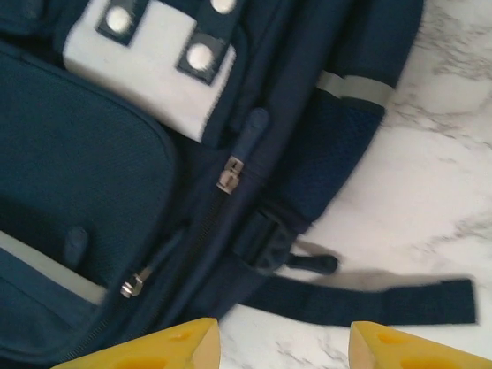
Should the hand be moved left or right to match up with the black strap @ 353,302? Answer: right
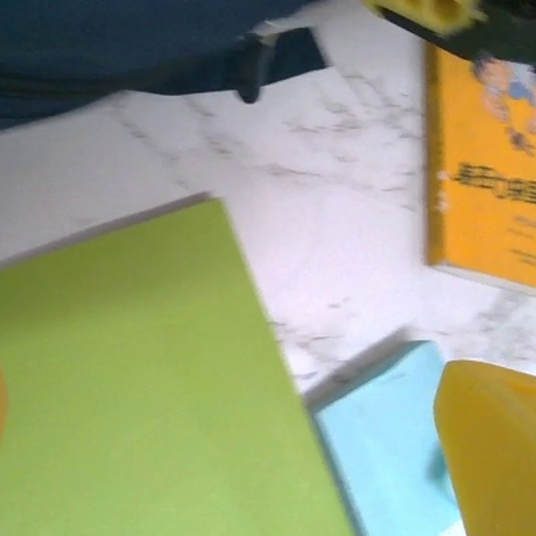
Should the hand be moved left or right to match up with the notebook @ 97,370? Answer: left
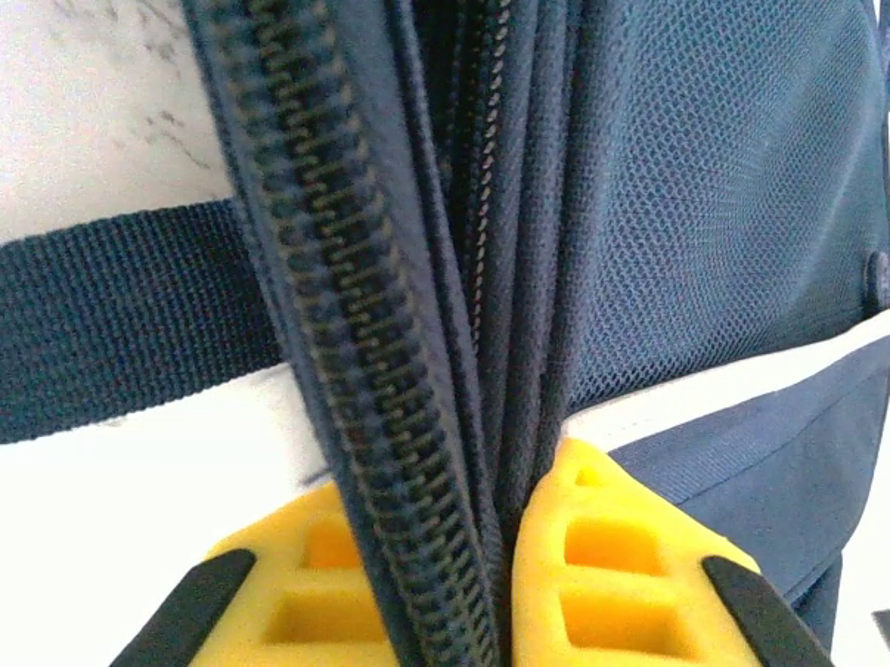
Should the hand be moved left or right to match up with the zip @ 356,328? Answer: left
